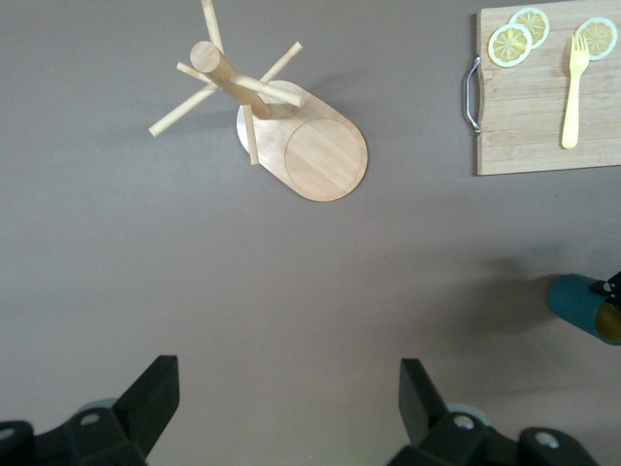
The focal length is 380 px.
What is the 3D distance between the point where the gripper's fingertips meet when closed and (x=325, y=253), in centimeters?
45.9

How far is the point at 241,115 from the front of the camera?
58.4cm

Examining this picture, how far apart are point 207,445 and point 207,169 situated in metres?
0.496

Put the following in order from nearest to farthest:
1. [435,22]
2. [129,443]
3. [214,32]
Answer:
[129,443] → [214,32] → [435,22]

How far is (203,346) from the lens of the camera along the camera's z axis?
0.652 metres

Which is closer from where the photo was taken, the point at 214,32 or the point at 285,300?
the point at 214,32

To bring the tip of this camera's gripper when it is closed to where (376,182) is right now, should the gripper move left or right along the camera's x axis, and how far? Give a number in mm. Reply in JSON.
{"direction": "right", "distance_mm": 112}

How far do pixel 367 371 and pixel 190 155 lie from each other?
468 mm

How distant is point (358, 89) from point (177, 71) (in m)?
0.283

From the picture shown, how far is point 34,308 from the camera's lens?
647mm

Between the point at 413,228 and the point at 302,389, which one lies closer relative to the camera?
the point at 413,228

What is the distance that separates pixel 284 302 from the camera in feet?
2.088

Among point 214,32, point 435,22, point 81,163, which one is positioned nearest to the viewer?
point 214,32

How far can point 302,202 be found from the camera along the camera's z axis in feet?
1.998

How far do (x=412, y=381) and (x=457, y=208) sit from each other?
20.60 inches

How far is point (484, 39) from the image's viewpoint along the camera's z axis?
0.546 meters

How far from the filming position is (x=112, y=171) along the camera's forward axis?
23.91 inches

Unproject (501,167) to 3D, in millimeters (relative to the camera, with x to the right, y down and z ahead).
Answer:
(289, -107, 576)

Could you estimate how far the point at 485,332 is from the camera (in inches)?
25.06

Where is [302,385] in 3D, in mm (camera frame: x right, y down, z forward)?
(-20, 262, 660)

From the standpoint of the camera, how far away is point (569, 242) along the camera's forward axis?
0.610m

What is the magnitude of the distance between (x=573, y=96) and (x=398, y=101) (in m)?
0.255

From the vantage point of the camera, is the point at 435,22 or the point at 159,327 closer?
the point at 435,22

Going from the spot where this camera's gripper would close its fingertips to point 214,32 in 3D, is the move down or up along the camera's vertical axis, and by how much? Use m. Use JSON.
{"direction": "up", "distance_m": 0.249}

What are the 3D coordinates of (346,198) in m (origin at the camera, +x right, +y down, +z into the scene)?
(0.054, -0.062, 0.606)

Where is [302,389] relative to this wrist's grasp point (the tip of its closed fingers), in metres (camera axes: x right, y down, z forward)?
(-0.009, 0.207, 0.497)

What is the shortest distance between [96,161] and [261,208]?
27.8cm
